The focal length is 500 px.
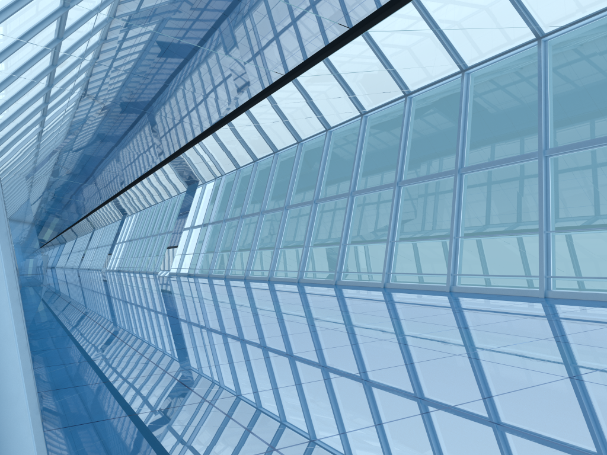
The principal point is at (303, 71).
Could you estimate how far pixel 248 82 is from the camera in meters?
8.73

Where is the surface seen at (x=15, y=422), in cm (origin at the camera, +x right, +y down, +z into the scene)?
(-69, 85, 121)

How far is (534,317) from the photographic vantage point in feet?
18.4

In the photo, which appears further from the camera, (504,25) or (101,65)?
(101,65)

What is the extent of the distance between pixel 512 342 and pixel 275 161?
50.6 feet

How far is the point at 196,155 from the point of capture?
1518 cm

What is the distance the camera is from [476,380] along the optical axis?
318 cm

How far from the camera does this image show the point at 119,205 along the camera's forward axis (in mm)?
29246

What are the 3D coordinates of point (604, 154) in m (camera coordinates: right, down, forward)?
(33.26, 9.24, 55.37)

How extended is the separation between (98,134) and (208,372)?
416 inches

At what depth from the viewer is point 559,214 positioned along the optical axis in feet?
172

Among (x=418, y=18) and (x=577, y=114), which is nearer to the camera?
(x=418, y=18)

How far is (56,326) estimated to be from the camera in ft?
22.5

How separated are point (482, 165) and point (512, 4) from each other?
3.93 metres

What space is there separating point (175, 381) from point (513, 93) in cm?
5799

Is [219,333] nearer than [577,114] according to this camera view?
Yes

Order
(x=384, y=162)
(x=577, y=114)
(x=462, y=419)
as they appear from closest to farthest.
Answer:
(x=462, y=419), (x=384, y=162), (x=577, y=114)

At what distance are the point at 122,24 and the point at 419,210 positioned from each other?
42.9m

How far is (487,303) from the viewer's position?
7206 millimetres

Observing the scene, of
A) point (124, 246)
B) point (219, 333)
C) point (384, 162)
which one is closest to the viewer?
point (219, 333)

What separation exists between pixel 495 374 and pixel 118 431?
2.33 metres

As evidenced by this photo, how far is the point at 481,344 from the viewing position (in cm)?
429

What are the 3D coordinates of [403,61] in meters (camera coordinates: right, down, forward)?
(1.78, -0.18, 8.96)
